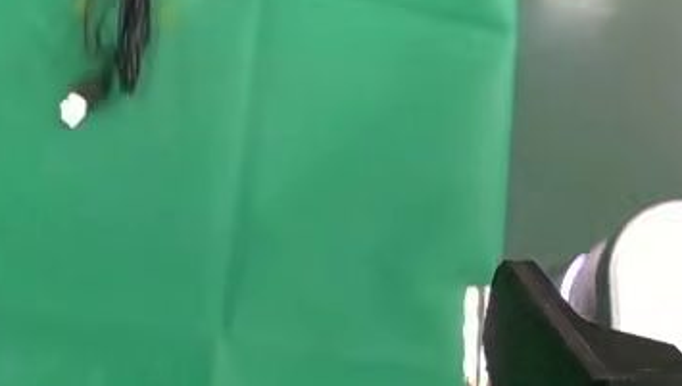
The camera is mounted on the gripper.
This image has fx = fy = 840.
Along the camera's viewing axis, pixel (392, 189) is 19.9 in out.
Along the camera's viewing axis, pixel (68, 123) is 19.0 in out.
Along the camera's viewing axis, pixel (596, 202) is 21.2 in out.
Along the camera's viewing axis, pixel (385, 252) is 19.2 in out.
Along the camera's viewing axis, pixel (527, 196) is 20.9 in out.
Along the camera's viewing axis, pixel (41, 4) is 20.1 in out.
